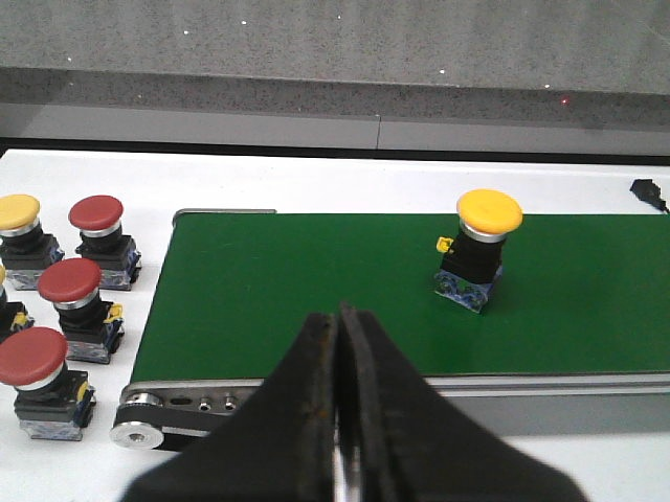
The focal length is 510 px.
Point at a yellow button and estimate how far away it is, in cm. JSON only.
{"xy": [489, 211], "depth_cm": 30.3}
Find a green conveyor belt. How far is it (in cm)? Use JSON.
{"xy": [580, 302], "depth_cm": 35.0}
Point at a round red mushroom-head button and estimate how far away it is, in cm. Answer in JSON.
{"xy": [70, 279], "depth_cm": 33.7}
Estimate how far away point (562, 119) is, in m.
0.566
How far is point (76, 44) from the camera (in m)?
0.572
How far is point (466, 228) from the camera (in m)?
0.312
